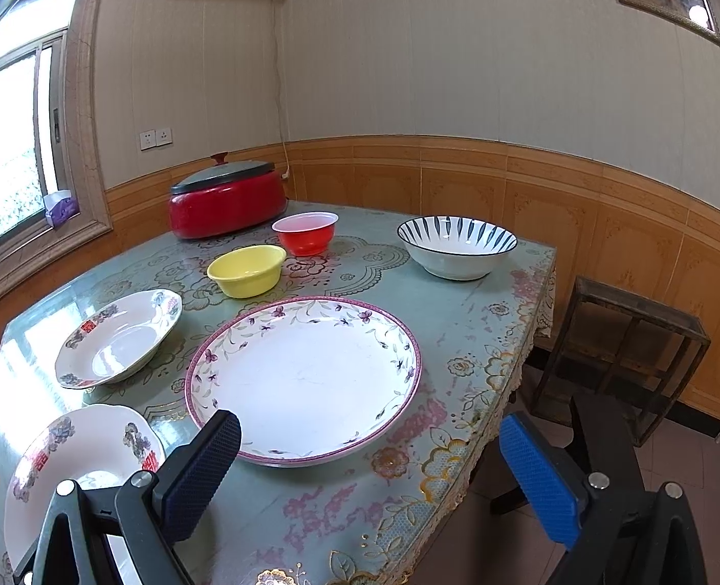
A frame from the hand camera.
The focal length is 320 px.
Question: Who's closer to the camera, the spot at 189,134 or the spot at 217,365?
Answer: The spot at 217,365

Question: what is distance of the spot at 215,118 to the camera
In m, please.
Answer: 1.372 meters

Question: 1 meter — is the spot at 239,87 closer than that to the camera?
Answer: No

